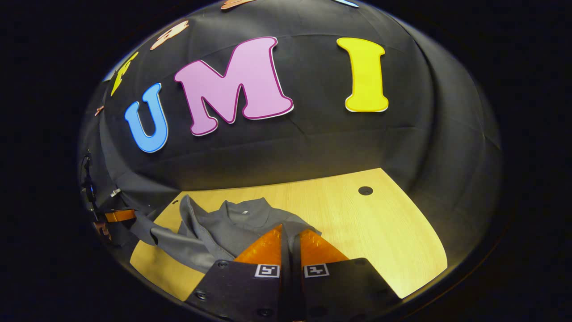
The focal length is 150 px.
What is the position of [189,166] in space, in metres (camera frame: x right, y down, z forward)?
(-0.424, 0.007, 0.518)

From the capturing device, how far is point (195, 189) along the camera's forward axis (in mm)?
637

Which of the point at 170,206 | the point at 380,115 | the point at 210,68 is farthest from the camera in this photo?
the point at 170,206

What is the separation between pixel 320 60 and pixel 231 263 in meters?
0.47

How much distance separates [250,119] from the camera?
1.300 feet

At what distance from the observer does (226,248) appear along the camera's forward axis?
0.17 metres

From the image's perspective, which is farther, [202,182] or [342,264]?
[202,182]

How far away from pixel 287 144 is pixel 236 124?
0.18 m

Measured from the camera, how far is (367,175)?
51.1cm

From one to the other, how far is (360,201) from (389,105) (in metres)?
0.38

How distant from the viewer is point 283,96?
35.3 cm

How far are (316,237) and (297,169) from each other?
42.9 centimetres

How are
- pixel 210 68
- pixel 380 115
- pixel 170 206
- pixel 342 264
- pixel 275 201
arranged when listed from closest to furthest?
pixel 342 264 < pixel 210 68 < pixel 380 115 < pixel 275 201 < pixel 170 206

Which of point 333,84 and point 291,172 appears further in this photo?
point 291,172

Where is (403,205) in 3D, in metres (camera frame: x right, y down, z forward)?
(0.363, 0.144, 0.320)

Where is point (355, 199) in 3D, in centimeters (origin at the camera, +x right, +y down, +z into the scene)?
(22.5, 12.8, 42.1)

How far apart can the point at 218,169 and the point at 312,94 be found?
1.528ft

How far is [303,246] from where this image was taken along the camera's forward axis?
0.10 metres

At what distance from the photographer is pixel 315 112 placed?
386 millimetres

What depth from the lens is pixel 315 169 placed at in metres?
0.54

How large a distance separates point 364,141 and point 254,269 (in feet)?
1.68

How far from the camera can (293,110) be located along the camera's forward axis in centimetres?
38.1

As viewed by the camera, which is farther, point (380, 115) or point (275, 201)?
point (275, 201)
